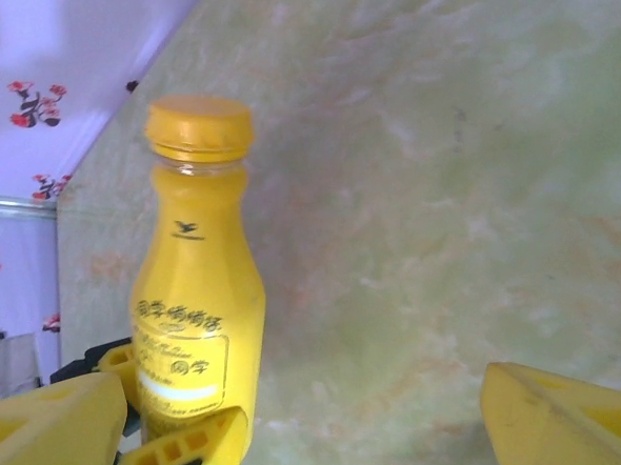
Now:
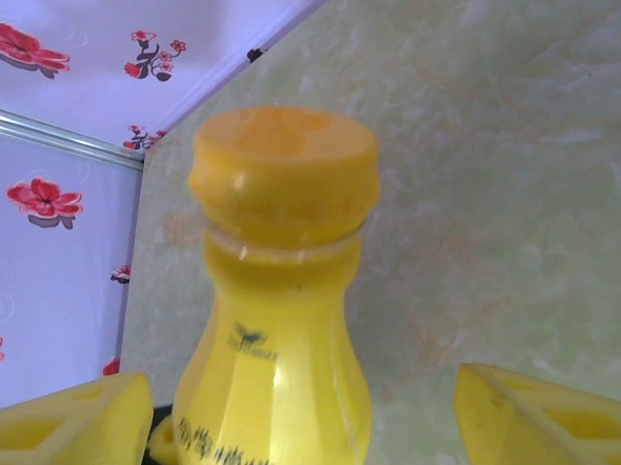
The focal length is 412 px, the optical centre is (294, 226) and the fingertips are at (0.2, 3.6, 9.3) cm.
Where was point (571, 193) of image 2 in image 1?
[360, 140]
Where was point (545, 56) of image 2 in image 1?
[328, 38]
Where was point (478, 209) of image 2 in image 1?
[305, 171]
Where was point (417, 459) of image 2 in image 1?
[300, 393]
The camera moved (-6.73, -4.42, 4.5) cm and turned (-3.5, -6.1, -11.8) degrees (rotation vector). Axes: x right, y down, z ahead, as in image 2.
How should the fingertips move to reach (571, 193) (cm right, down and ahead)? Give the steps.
Match in image 1: (360, 140)
Lens distortion: small
Without the rotation = (360, 140) rotated by (3.5, 6.1, 11.8) degrees = (427, 132)
Disparity in x = 427 - 571 = -144 px
Pixels from centre = 427 - 294 = 133 px
Depth = (focal length × move right - pixels from centre × move ahead) / disparity = (412 × (-6.73) - 133 × 4.5) / (-144) = (-2772.76 - 598.5) / (-144) = -3371.26 / (-144) = 23.4 cm
Right of the camera ≈ 15.9 cm
Down from the camera ≈ -2.0 cm
From the fingertips = (right, down, depth) - fingertips = (15.9, -2.0, 23.4) - (0.2, 3.6, 9.3) = (15.7, -5.6, 14.1) cm
Between the fingers? no
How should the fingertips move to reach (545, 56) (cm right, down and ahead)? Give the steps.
Match in image 1: (328, 38)
Lens distortion: small
Without the rotation = (328, 38) rotated by (3.5, 6.1, 11.8) degrees = (417, 19)
Disparity in x = 417 - 545 = -128 px
Pixels from centre = 417 - 294 = 123 px
Depth = (focal length × move right - pixels from centre × move ahead) / disparity = (412 × (-6.73) - 123 × 4.5) / (-128) = (-2772.76 - 553.5) / (-128) = -3326.26 / (-128) = 26.0 cm
Right of the camera ≈ 16.2 cm
Down from the camera ≈ -10.9 cm
From the fingertips = (right, down, depth) - fingertips = (16.2, -10.9, 26.0) - (0.2, 3.6, 9.3) = (16.0, -14.5, 16.7) cm
Between the fingers? no
